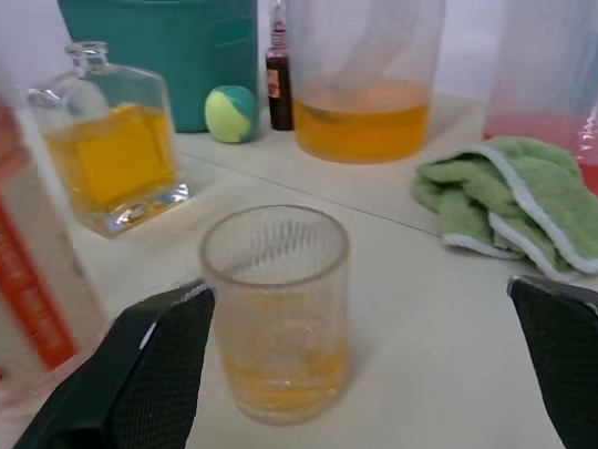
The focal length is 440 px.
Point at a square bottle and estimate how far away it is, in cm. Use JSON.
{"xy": [112, 151], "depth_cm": 34.5}
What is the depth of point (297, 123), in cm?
49.5
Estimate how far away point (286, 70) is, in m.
0.51
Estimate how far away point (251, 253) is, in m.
0.23
